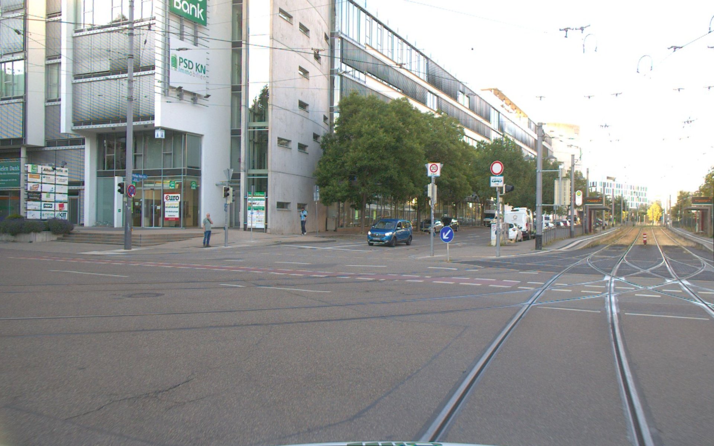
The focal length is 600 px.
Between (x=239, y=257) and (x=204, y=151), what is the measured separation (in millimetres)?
17261

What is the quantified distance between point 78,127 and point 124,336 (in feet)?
130

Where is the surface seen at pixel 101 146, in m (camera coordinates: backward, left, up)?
(-45.58, 19.83, 5.30)

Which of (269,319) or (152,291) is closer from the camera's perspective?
(269,319)

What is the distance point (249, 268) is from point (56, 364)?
1417 cm

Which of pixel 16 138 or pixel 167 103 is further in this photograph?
pixel 16 138

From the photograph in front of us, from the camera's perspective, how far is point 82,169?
45.9m

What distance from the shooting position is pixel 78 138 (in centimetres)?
4358

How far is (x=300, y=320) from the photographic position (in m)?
9.62

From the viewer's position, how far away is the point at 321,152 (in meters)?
49.3

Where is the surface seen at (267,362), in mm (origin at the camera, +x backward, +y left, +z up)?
(-6766, 1077, -1536)

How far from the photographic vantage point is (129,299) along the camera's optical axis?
12.2 metres

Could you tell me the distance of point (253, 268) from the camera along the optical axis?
20.8 m

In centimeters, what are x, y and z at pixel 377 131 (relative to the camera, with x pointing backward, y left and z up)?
(-4271, -105, 595)

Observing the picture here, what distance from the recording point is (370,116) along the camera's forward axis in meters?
43.4

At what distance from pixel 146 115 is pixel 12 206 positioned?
1779cm

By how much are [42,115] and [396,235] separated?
2995 centimetres

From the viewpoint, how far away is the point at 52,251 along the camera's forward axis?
30.8 meters

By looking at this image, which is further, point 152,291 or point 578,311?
point 152,291

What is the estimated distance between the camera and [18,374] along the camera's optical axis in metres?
6.19

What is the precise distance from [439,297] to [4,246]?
97.0 feet

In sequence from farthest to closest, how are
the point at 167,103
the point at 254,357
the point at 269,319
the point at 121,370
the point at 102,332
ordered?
1. the point at 167,103
2. the point at 269,319
3. the point at 102,332
4. the point at 254,357
5. the point at 121,370

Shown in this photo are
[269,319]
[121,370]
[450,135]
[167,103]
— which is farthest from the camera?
[450,135]
